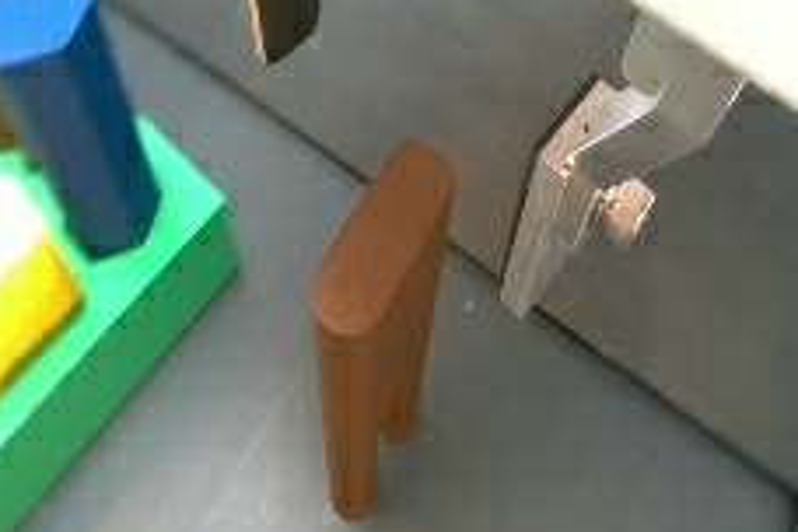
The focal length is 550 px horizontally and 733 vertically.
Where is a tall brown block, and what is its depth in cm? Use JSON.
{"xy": [372, 295], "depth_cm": 16.3}
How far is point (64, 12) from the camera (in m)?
0.22
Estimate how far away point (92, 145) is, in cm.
24.3
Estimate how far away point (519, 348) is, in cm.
32.6
